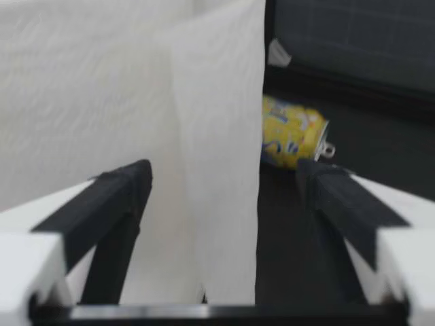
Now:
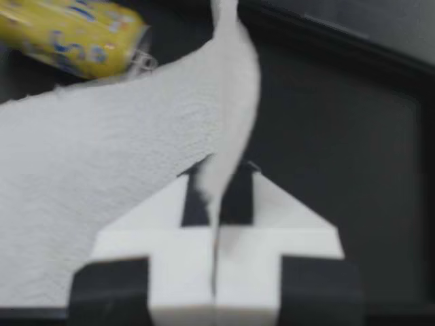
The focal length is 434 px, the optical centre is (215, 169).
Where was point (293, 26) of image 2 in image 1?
out of view
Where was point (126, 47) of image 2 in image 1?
[314, 140]
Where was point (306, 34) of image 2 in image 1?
out of view
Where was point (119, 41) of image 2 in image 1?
[308, 136]
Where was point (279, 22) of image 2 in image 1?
out of view
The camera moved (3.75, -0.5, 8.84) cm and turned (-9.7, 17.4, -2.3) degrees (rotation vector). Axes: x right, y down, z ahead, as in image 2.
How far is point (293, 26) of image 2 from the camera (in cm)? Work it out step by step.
Match in image 1: out of view, so can't triangulate
Estimated depth ≈ 49.7 cm
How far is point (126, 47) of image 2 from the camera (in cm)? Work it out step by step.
Match in image 1: (314, 140)
Lens distortion: small
With the camera's turn undone = (314, 140) rotated by (9.7, -17.4, 2.3) degrees = (184, 67)
Disparity in x = 184 − 126 = 58 px
Pixels from centre = 184 − 215 = -31 px
Depth = (focal length × move right − pixels from centre × move ahead) ÷ disparity = (434 × 3.75 − (-31) × 8.84) ÷ 58 = (1627.5 − (-274.04)) ÷ 58 = 1901.54 ÷ 58 = 32.8 cm
